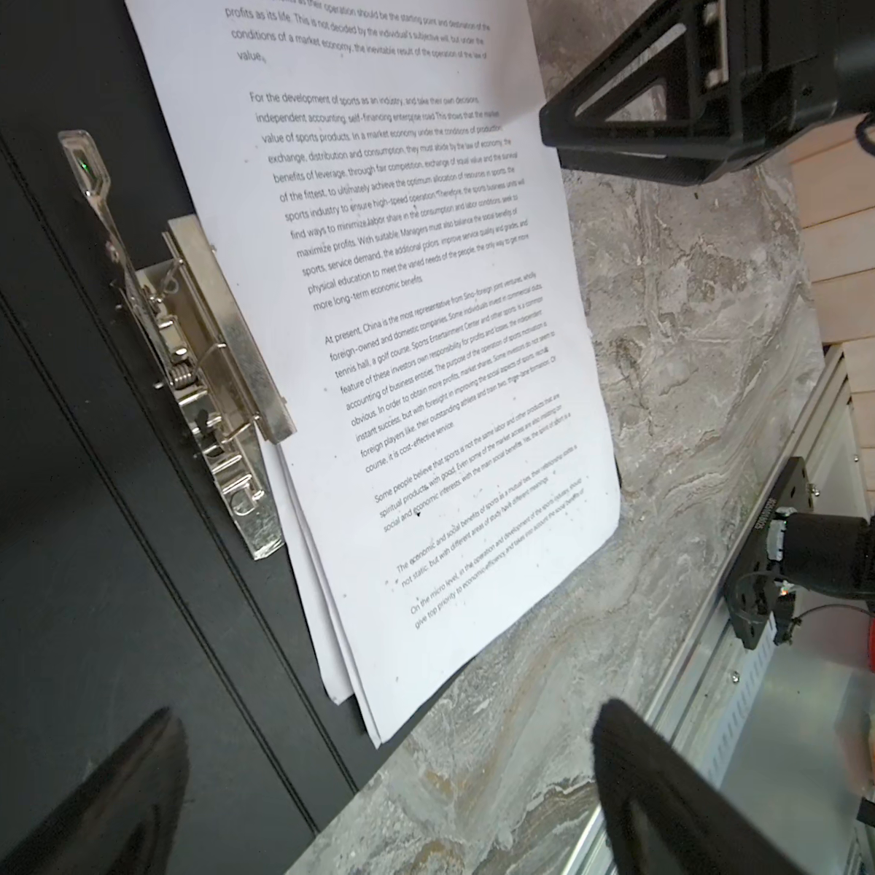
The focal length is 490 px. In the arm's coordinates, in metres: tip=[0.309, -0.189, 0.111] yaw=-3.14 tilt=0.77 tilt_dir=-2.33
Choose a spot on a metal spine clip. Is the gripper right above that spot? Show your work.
Metal spine clip: at (177, 296)
Going straight down, the gripper lands at: (230, 619)
Offset right in the picture: about -0.023 m
Offset up in the picture: about 0.101 m
Picture right, in the arm's axes = (cos(yaw), sin(yaw)) = (cos(-3.14), sin(-3.14)) = (-1.000, -0.002)
Picture up, in the arm's axes = (-sin(yaw), cos(yaw)) = (0.002, -1.000)
Move = offset right * picture right + offset up * picture up = -0.023 * (-1.000, -0.002) + 0.101 * (0.002, -1.000) = (0.023, -0.101) m
Goal = tip + move = (0.309, -0.189) + (0.023, -0.101) = (0.332, -0.290) m
Distance to move = sqrt(0.023^2 + (-0.101)^2) = 0.104 m
Lined up (within 0.02 m)? 0.104 >= 0.02, so no
